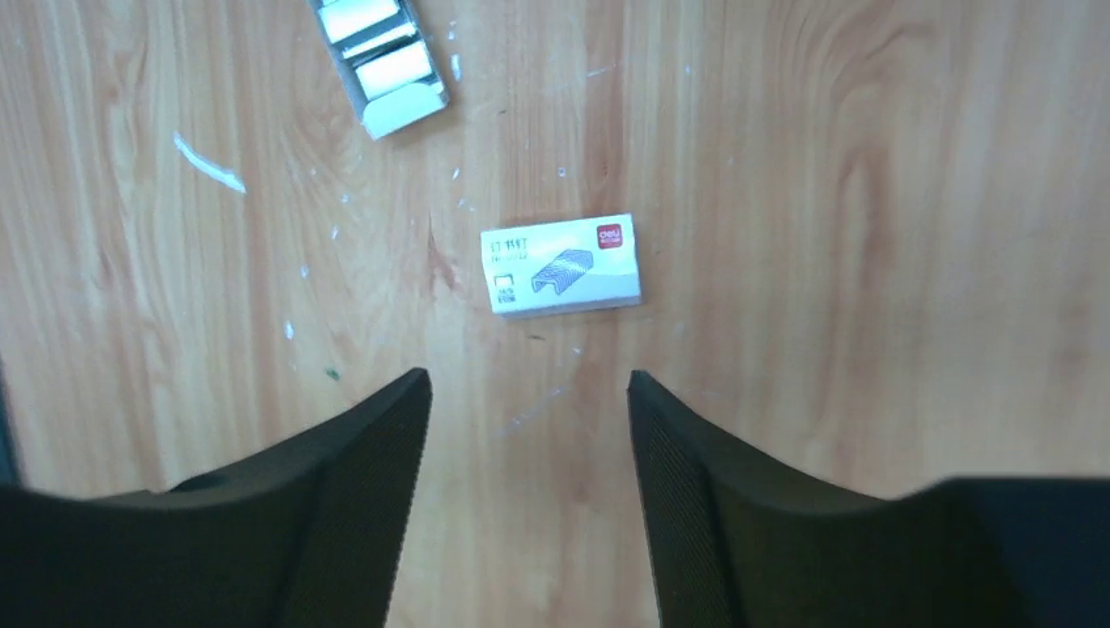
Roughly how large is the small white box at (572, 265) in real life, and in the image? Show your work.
Real span: about 5.2 cm
Opposite edges: (486, 276), (634, 258)
Span in the image = sqrt((634 - 486)^2 + (276 - 258)^2) = 149 px
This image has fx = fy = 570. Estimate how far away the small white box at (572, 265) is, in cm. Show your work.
Distance = focal length * real span / span in the image = 570 * 5.2 / 149 = 19.9 cm
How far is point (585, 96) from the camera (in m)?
0.203
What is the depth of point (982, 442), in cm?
21.7
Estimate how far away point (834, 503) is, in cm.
6.5
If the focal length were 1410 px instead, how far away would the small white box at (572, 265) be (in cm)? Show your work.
Distance = focal length * real span / span in the image = 1410 * 5.2 / 149 = 49.2 cm
